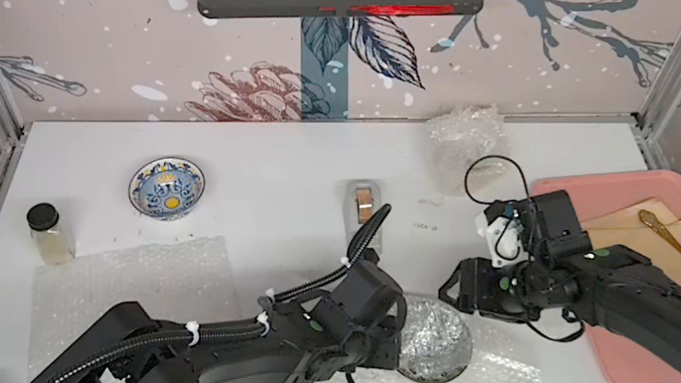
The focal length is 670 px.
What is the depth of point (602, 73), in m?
1.202
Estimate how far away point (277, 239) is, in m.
1.051
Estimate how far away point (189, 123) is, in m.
1.265
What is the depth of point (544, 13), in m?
1.117
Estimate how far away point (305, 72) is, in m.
1.210
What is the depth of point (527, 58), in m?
1.178
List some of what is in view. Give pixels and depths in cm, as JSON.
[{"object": "gold spoon", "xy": [645, 215], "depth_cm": 107.9}, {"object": "blue yellow patterned bowl", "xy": [163, 188], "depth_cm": 111.9}, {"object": "glass jar black lid", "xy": [54, 249], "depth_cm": 102.1}]
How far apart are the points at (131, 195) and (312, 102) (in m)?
0.383
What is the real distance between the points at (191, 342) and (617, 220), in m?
0.812
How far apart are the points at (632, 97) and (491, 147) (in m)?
0.337
